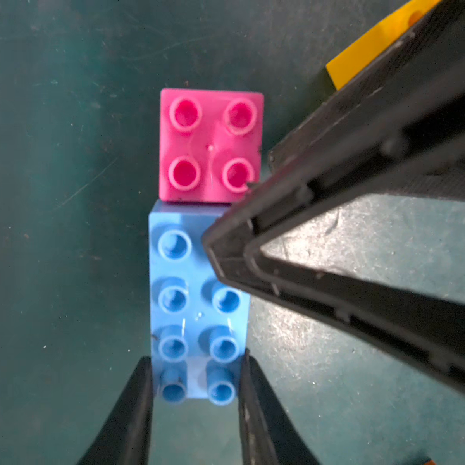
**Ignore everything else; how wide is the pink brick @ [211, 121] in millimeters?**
32 millimeters wide.

